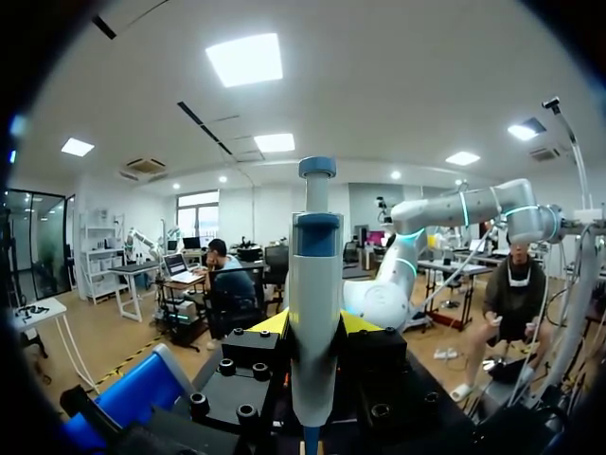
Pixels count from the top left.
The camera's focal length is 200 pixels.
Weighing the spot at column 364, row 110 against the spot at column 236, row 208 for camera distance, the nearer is the spot at column 364, row 110.
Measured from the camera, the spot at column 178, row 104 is 5 feet away.
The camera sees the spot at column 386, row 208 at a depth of 8 feet.
